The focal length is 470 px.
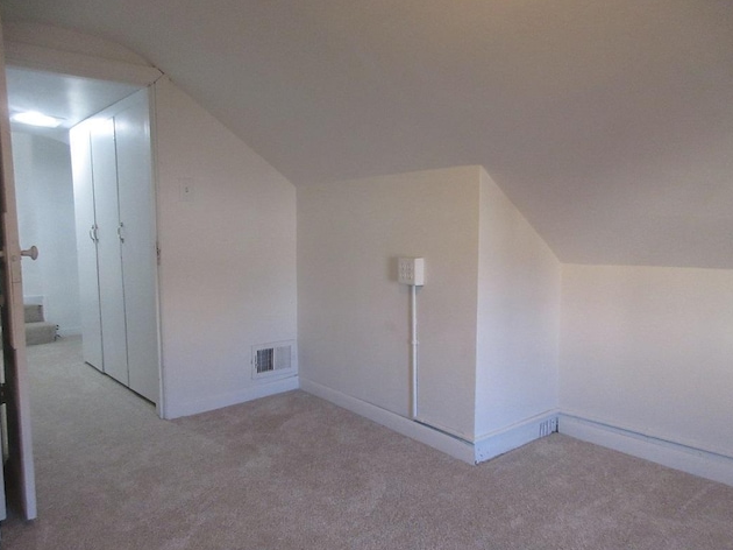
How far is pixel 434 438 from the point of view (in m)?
2.42

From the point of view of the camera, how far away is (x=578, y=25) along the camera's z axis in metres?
1.33

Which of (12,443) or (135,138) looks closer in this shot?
(12,443)

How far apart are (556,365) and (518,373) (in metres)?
0.36

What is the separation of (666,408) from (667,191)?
3.61 feet

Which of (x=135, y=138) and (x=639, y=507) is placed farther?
(x=135, y=138)

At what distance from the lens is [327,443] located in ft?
8.20

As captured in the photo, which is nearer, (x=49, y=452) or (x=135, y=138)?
(x=49, y=452)

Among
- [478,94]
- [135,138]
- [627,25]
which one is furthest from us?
[135,138]

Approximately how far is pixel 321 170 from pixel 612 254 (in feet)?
5.57

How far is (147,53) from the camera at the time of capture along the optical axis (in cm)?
259

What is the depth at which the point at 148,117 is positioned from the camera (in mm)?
2736

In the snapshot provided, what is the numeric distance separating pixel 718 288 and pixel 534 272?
2.57ft

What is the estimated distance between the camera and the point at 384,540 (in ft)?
5.58

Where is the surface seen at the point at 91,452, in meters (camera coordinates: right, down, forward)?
(-1.40, 0.90, 2.40)

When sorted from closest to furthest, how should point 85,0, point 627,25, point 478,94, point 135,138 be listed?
point 627,25 → point 478,94 → point 85,0 → point 135,138

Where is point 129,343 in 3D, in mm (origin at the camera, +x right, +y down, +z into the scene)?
(-1623, 467, 3237)

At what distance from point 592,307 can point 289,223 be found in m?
2.00

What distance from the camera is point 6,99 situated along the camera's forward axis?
1696 millimetres

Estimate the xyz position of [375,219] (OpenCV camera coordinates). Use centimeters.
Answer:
(5, -32, 274)

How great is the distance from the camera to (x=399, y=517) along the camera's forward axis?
1.83 metres

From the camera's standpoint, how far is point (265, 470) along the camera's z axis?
2214mm

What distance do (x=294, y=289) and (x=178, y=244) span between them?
2.92ft
